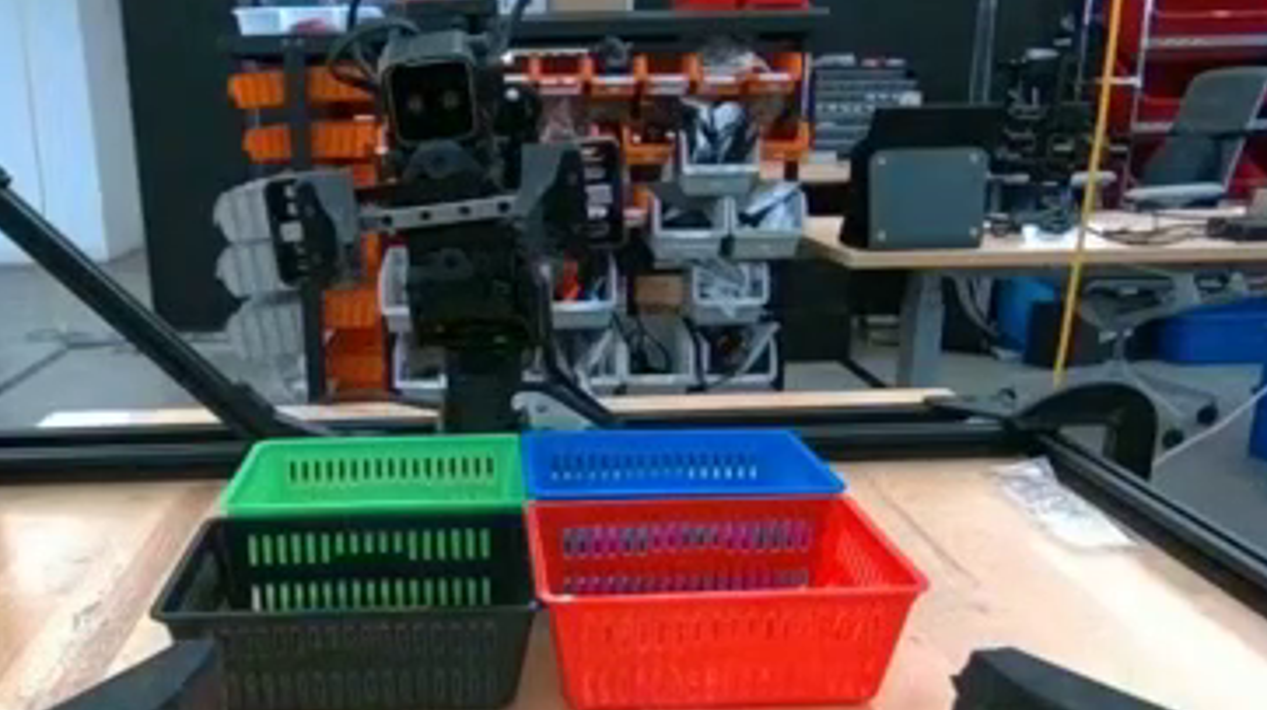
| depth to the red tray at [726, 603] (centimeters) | 43.0 |
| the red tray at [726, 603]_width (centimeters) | 14.0 |
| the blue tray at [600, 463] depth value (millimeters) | 607 |
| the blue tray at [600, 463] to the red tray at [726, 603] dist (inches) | 7.4 |
